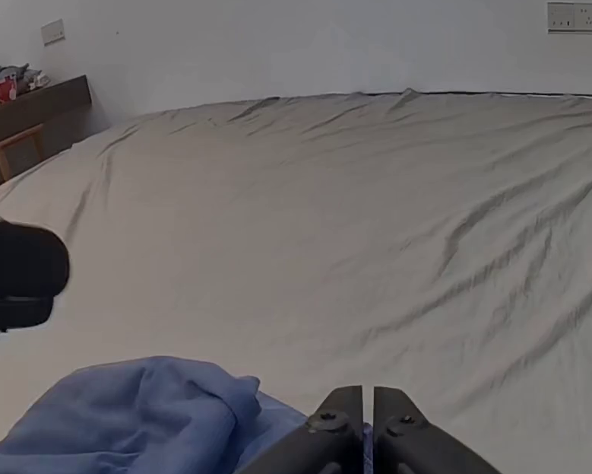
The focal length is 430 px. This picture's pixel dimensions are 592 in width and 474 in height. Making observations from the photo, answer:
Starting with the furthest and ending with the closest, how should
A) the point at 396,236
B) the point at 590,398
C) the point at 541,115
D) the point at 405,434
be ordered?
the point at 541,115 → the point at 396,236 → the point at 590,398 → the point at 405,434

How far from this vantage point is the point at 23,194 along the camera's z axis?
1021 mm

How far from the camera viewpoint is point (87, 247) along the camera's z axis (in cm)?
65.7

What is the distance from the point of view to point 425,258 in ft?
1.560

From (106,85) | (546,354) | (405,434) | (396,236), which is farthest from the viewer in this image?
(106,85)

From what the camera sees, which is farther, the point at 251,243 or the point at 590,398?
the point at 251,243

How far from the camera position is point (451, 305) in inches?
15.66

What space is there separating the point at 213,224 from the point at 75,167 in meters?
0.729

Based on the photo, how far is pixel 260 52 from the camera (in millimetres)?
1448

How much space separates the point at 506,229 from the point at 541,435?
0.996ft

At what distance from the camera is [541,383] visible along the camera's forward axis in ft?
0.948

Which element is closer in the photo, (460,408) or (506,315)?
(460,408)

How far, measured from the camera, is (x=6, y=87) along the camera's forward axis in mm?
1480

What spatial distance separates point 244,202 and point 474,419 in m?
0.519

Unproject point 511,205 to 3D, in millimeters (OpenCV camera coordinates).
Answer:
(297, -41, 544)

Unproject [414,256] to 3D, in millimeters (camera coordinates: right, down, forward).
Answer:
(137, 23, 487)

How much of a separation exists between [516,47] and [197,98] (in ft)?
3.874

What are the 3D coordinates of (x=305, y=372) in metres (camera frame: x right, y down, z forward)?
(0.006, 0.116, 0.361)

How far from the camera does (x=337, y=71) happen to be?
138.5 centimetres

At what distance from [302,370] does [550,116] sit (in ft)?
2.978

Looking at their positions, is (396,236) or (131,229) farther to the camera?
(131,229)

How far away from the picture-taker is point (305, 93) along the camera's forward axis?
146.3 cm

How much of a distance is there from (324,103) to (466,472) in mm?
1363
